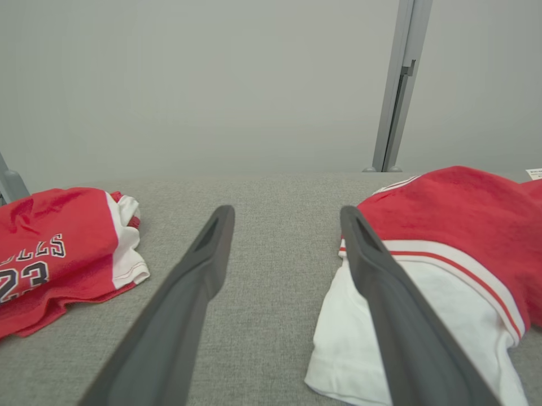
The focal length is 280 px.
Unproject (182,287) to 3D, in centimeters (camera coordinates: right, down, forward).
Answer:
(-2.3, 2.2, 7.3)

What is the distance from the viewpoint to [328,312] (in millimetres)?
181

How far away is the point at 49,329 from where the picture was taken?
20.9 centimetres

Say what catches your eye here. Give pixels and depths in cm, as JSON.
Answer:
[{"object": "white sleeve", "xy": [459, 312], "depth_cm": 16.1}]

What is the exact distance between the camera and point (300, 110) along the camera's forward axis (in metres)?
0.642

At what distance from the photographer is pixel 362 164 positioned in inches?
27.97

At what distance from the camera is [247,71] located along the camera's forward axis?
60.3 cm

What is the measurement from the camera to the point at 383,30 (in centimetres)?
54.5

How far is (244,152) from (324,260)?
0.507 meters

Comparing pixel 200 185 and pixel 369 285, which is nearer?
pixel 369 285

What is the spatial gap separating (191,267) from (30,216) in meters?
0.300

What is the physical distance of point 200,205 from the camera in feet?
1.132

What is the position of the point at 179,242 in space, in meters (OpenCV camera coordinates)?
(-0.089, 0.039, 0.280)

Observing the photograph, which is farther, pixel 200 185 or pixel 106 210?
pixel 200 185

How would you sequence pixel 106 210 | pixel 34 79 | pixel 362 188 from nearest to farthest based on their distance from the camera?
pixel 106 210 < pixel 362 188 < pixel 34 79

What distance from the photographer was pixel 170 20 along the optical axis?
560 mm

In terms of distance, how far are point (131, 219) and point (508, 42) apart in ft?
2.601

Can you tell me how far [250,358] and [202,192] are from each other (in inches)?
9.51
